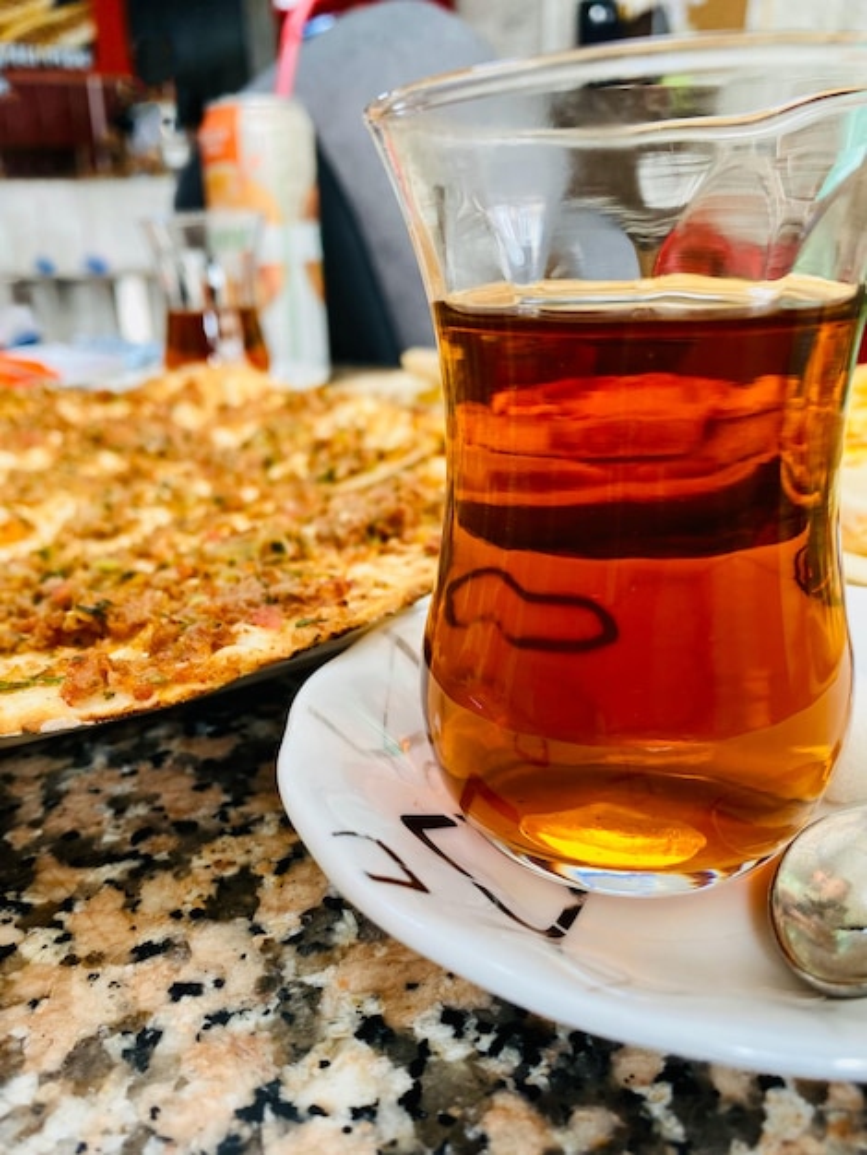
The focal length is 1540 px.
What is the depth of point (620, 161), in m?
0.36
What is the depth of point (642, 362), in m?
0.36
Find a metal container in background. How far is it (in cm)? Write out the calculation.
Location: (288, 209)
Edge pixels: (248, 95), (314, 382)
Size in pixels = sqrt((314 - 248)^2 + (382 - 95)^2) = 294 px
Real size ≈ 14.7 cm
Distance = focal length * real size / size in pixels = 1540 * 14.7 / 294 = 77.0 cm
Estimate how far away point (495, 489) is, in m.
0.38
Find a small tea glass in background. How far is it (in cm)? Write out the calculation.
Location: (209, 286)
Edge pixels: (198, 213), (220, 362)
Size in pixels = sqrt((220 - 198)^2 + (362 - 213)^2) = 151 px
Real size ≈ 7.1 cm
Distance = focal length * real size / size in pixels = 1540 * 7.1 / 151 = 72.4 cm
